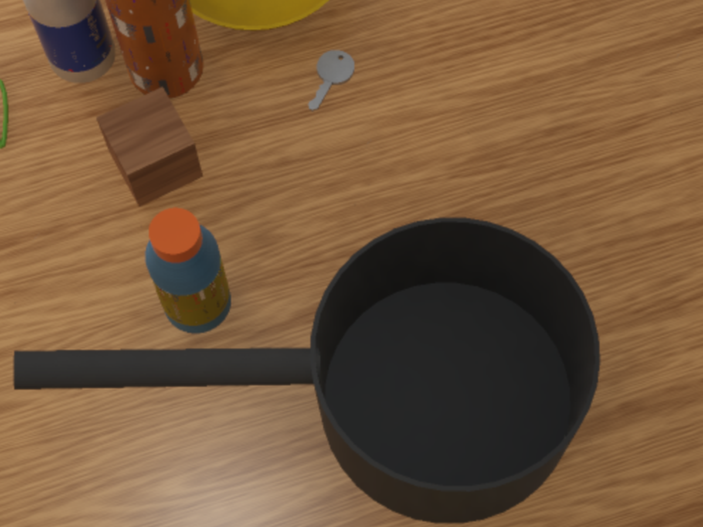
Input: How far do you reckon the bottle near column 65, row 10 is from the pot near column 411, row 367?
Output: 0.324 m
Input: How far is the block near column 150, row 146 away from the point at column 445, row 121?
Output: 0.208 m
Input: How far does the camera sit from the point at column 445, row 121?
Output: 0.968 m
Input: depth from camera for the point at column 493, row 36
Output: 0.995 m
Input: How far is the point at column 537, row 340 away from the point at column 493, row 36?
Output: 0.237 m
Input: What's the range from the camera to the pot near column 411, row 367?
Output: 0.893 m
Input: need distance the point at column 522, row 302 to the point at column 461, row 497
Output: 0.166 m
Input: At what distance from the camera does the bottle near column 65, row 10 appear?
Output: 0.906 m
